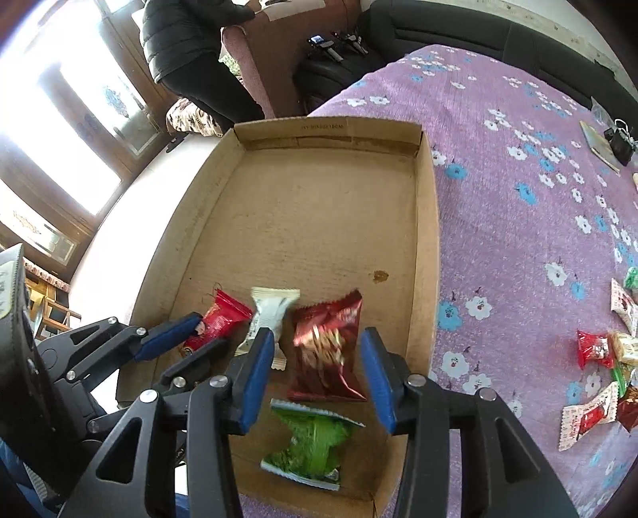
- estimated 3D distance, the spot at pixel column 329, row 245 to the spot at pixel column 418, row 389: 5 inches
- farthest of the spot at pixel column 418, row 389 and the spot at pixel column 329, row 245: the spot at pixel column 329, row 245
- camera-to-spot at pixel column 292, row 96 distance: 43 inches
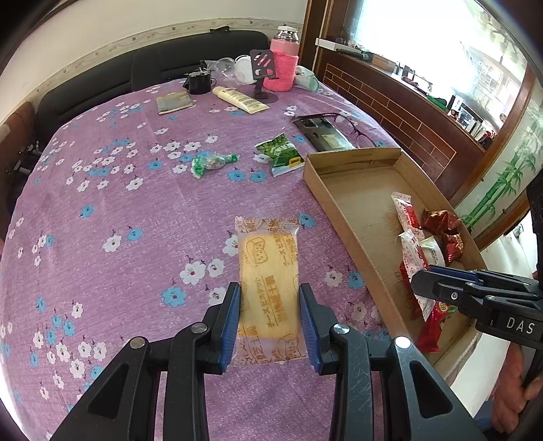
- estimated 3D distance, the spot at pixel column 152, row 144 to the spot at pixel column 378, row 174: 15 inches
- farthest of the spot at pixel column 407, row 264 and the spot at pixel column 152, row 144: the spot at pixel column 152, row 144
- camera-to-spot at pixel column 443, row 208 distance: 10 inches
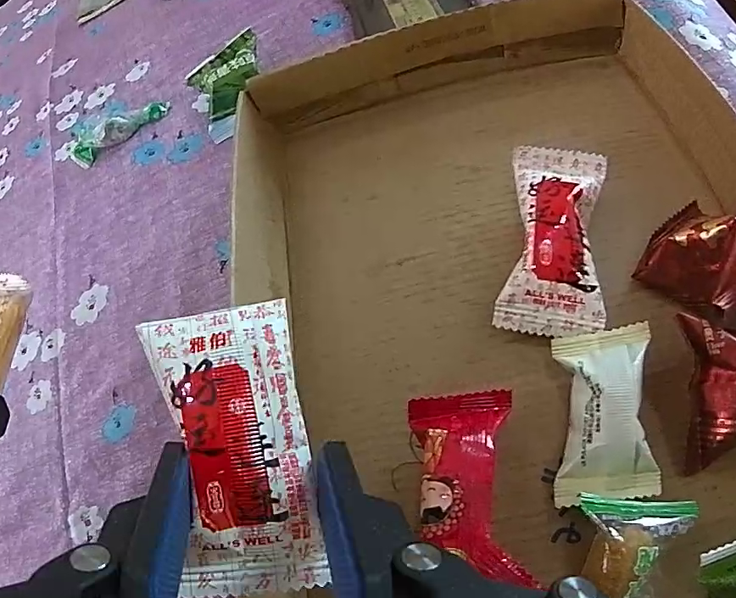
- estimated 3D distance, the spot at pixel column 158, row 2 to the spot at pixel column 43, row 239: 10 inches
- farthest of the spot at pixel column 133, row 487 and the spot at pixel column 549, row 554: the spot at pixel column 133, row 487
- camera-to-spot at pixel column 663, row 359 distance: 6 inches
